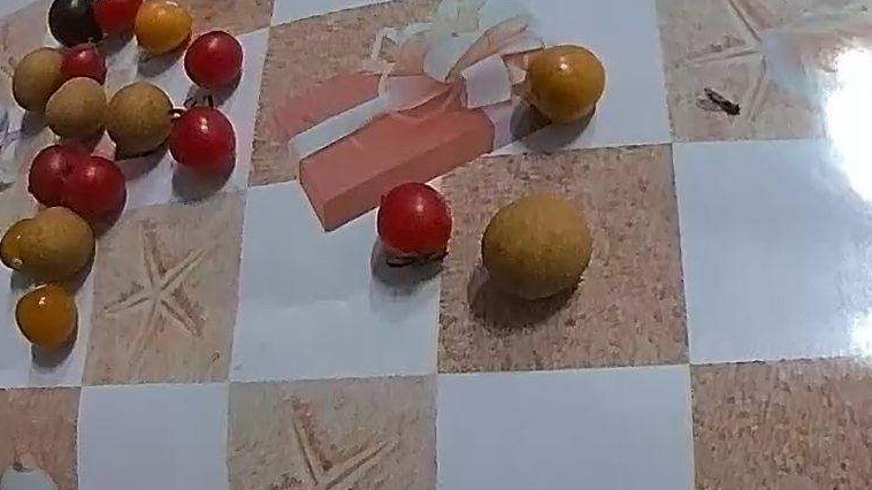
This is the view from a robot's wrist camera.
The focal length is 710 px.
Of the two ends of the x-interval covering the red tomato near <214, 56> and the tan round fruit near <534, 244>, which, left or right, is set by the tan round fruit near <534, 244>?
[A] right
[B] left
A
With x increasing rightward in the image, would sorting the list [the tan round fruit near <534, 244>, the red tomato near <214, 56>] by ascending x leave it unchanged?
[A] yes
[B] no
B
Using the usual image convention with the origin at the top-left corner, which has a greater row index: the tan round fruit near <534, 244> or the yellow fruit near <566, 77>?
[A] the tan round fruit
[B] the yellow fruit
A
